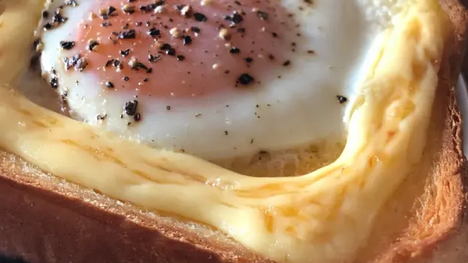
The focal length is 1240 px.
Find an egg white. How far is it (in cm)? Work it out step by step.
Location: (240, 107)
Edge pixels: (41, 36), (368, 48)
Size in the image = sqrt((368 - 41)^2 + (48 - 36)^2) = 327 px
Real size ≈ 7.8 cm
Distance = focal length * real size / size in the image = 1240 * 7.8 / 327 = 29.6 cm
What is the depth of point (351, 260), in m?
0.260
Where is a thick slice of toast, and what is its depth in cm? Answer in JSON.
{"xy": [189, 248], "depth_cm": 26.2}
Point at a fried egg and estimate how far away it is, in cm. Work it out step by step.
Location: (210, 42)
Edge pixels: (39, 36), (369, 45)
Size in the image = sqrt((369 - 39)^2 + (45 - 36)^2) = 330 px
Real size ≈ 7.9 cm
Distance = focal length * real size / size in the image = 1240 * 7.9 / 330 = 29.7 cm
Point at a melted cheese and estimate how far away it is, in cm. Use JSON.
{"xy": [189, 181], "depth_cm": 27.2}
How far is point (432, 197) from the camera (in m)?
0.273
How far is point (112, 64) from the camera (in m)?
0.294
